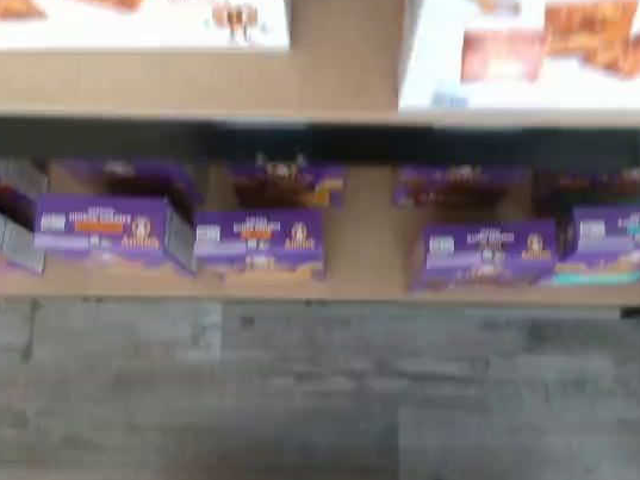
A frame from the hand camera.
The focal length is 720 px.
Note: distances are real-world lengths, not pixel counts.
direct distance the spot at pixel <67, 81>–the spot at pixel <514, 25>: 7 inches.
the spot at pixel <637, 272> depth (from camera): 34 inches.
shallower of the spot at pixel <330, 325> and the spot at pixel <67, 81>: The spot at pixel <67, 81>.
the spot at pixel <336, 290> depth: 37 inches.
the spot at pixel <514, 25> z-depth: 9 inches.
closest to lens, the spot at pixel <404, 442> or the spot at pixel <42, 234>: The spot at pixel <42, 234>.
